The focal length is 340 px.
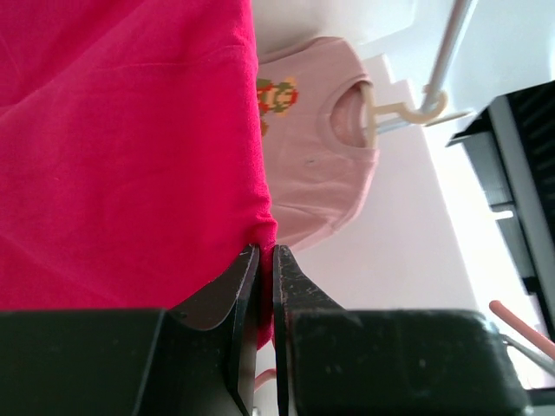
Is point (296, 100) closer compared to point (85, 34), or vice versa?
point (85, 34)

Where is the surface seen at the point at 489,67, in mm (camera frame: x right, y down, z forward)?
(672, -467, 1076)

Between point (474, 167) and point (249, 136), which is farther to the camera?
point (474, 167)

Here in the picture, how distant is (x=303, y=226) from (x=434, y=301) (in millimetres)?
384

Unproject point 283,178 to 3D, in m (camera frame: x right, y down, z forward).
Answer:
(0.005, -0.058, 0.579)

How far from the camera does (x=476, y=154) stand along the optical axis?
348.6 cm

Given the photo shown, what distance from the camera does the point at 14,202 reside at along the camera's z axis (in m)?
0.174

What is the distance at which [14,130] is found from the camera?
179 millimetres

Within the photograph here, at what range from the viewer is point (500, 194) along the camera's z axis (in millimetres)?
3387

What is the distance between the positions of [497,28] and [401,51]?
10.62 inches

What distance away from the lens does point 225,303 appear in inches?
3.21

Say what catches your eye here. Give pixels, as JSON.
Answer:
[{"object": "pale tan hanger", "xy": [403, 107]}]

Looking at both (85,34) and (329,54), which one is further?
(329,54)

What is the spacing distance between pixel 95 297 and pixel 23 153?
86mm

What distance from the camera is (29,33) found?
0.618 ft

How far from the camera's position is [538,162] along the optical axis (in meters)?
3.134

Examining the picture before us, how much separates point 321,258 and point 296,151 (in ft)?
0.946

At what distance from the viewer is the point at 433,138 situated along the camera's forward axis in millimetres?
1657
